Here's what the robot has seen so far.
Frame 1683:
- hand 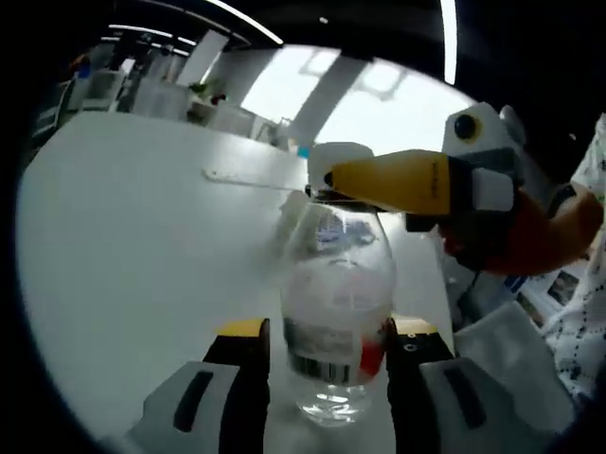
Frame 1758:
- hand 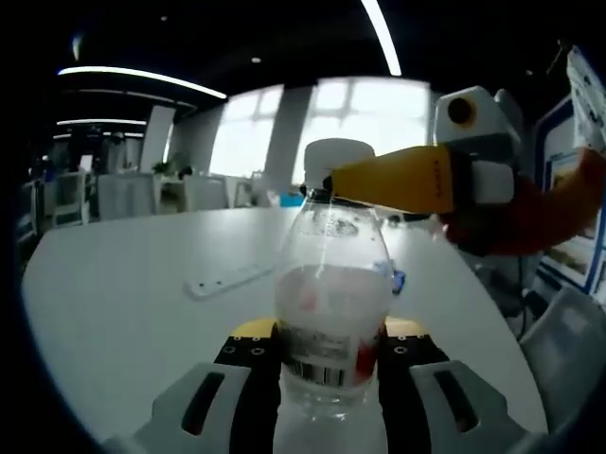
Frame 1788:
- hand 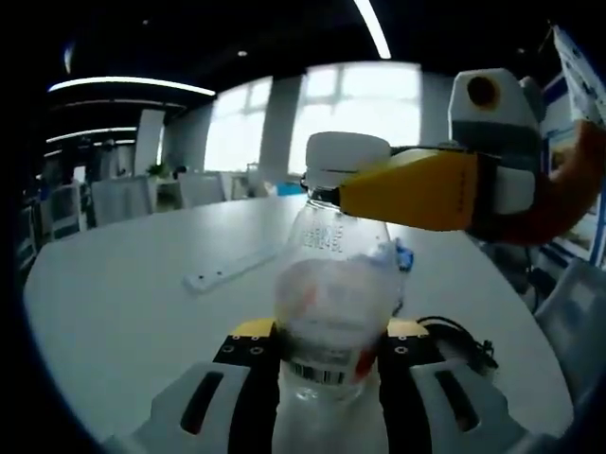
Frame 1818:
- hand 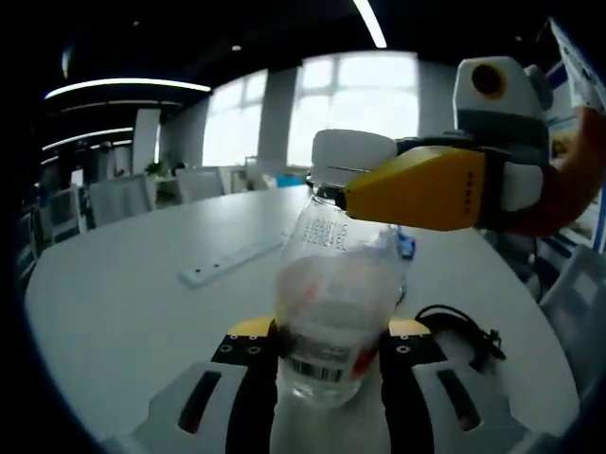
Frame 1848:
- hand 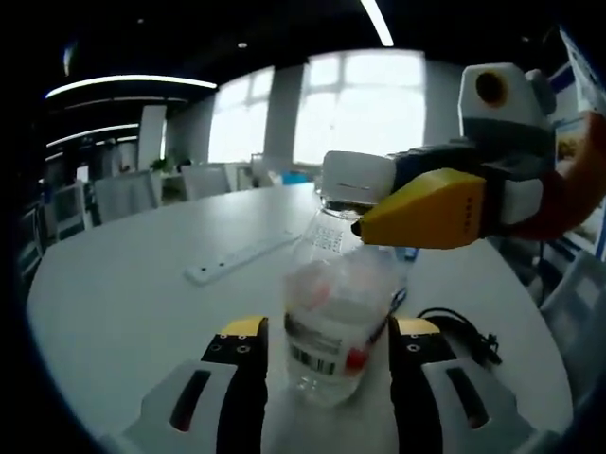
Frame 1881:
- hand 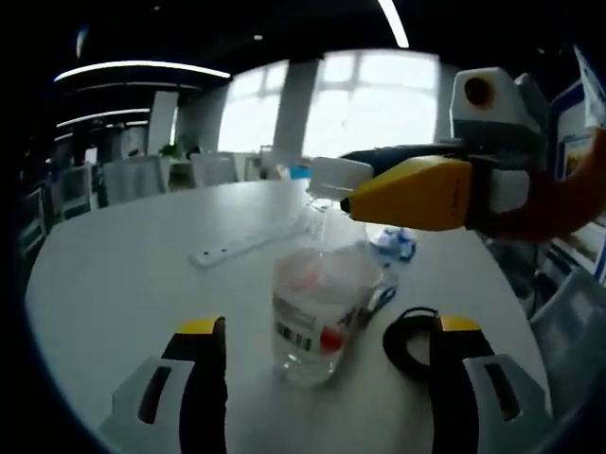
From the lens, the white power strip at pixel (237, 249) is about 348 mm away.
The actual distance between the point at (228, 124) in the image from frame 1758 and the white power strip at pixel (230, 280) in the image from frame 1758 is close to 4279 mm.
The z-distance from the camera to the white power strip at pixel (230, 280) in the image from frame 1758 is 342 mm.
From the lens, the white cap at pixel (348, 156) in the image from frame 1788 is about 61 mm away.
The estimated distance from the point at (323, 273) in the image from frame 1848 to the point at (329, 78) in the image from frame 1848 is 3053 mm.
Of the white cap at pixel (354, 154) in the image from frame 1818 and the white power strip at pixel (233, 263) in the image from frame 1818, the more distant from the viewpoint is the white power strip.
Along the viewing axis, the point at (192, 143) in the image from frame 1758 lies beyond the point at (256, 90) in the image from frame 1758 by 831 mm.
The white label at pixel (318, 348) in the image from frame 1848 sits 87 mm from the camera.
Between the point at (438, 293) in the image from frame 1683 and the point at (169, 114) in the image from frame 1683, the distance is 1678 mm.
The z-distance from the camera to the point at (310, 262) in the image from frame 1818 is 75 mm.
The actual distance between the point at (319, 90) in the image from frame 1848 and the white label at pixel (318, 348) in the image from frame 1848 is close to 3050 mm.
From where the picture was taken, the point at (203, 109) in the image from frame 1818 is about 3252 mm away.
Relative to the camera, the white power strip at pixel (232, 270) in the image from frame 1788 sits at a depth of 325 mm.
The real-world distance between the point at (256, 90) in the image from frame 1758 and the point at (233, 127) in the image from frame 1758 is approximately 877 mm.
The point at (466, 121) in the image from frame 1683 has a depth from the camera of 112 mm.
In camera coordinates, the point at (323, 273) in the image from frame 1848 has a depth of 81 mm.
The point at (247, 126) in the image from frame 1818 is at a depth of 2946 mm.
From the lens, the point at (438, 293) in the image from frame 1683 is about 536 mm away.
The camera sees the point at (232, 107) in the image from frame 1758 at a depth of 3348 mm.
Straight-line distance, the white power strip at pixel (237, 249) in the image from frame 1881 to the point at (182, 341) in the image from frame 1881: 297 mm.
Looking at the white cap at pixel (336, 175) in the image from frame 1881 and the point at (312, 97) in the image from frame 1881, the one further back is the point at (312, 97) in the image from frame 1881.
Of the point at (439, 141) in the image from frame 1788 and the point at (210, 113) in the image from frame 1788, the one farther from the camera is the point at (210, 113) in the image from frame 1788.
